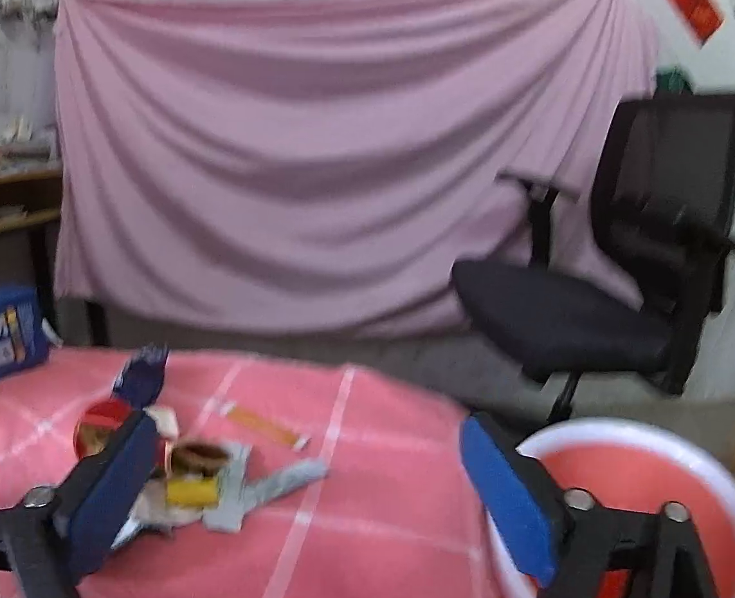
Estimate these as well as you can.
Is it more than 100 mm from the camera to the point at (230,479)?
yes
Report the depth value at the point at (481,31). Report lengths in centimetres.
87.2 cm
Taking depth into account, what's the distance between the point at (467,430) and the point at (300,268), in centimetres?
96.7 cm
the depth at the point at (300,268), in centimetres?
104.7 cm
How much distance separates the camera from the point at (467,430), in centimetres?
11.0 cm
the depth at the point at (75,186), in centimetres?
92.2 cm
